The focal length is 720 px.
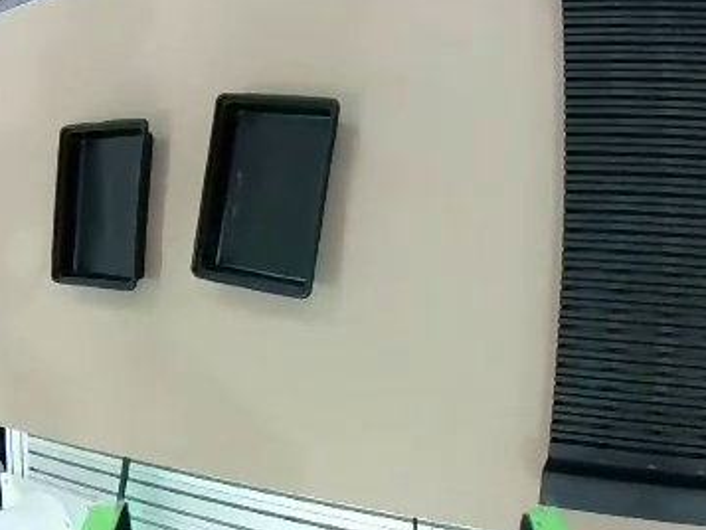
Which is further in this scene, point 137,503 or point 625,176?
point 137,503

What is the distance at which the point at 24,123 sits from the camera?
0.87 meters

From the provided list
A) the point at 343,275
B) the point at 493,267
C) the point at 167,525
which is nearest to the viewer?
the point at 493,267

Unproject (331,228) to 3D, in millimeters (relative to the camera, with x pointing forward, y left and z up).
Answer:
(682, 21, 35)

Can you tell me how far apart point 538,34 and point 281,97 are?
0.25 m

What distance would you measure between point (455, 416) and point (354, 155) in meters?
0.26

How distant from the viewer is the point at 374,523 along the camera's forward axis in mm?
802

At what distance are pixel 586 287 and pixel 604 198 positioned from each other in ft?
0.24

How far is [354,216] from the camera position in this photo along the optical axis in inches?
26.44

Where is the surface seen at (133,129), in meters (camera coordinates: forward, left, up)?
(0.755, 0.242, 0.154)

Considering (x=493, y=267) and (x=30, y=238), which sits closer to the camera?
(x=493, y=267)

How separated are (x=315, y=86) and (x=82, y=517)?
2.469ft

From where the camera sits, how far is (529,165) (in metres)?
0.60

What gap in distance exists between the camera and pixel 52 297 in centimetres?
84.1

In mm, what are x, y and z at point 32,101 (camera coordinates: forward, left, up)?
(866, 424, 226)

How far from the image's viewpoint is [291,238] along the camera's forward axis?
69.8 cm

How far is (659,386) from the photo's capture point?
20.94 inches

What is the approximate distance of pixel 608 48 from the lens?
553 mm

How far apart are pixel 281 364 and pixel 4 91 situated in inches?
22.62

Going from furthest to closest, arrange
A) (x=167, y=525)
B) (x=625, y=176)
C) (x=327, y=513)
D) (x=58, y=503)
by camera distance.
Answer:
1. (x=58, y=503)
2. (x=167, y=525)
3. (x=327, y=513)
4. (x=625, y=176)

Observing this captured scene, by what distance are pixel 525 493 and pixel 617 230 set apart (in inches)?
9.61

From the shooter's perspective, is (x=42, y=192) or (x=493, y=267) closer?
(x=493, y=267)

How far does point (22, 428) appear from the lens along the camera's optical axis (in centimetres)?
86.8
